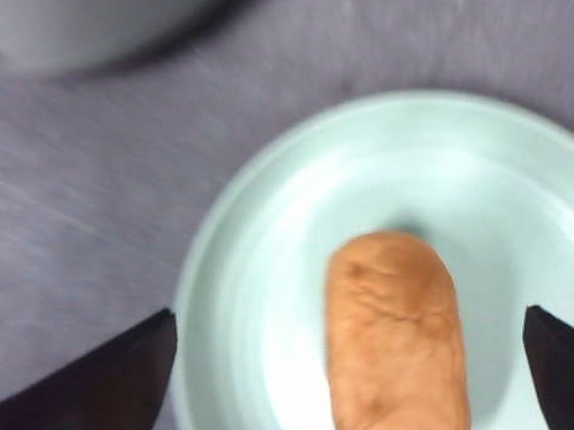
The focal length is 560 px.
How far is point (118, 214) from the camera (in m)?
0.277
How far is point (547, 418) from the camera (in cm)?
11.5
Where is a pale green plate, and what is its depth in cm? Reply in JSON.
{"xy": [563, 205], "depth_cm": 22.8}
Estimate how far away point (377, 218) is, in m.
0.245
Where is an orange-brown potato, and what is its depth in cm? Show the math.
Location: (395, 357)
Opposite edges: (326, 366), (464, 354)
Apparent span = √((464 − 326)² + (366 − 354)²) = 139 px
Actual span ≈ 4.8 cm
Distance = focal length × actual span ÷ apparent span = 560 × 4.8 ÷ 139 = 19.3 cm
